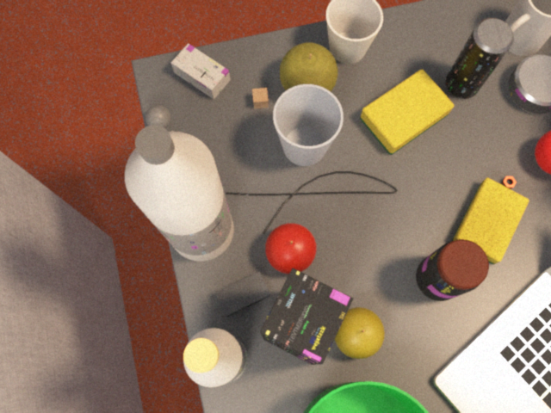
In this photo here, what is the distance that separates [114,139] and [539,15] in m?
1.378

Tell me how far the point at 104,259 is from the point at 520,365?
46.29 inches

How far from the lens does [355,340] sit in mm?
672

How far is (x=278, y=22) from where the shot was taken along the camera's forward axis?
1932 mm

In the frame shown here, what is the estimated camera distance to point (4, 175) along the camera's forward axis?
1029 millimetres

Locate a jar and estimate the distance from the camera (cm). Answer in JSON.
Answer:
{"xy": [452, 270], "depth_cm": 63.7}

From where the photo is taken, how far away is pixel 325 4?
1.952m

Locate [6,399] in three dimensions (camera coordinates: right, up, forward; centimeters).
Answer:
(-39.2, -28.2, 83.2)

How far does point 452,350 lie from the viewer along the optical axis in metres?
0.723

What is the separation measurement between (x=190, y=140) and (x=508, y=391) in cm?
51.0

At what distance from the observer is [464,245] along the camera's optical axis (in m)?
0.646

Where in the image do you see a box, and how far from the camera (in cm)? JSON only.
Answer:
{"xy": [201, 70], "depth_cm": 80.4}

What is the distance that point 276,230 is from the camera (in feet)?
2.355

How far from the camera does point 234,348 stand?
57.9 centimetres

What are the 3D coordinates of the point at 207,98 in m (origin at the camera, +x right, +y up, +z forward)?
(-0.101, 0.159, 0.825)

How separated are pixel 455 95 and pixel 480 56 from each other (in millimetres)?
109

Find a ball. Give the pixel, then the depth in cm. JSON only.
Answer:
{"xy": [157, 116], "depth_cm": 78.0}
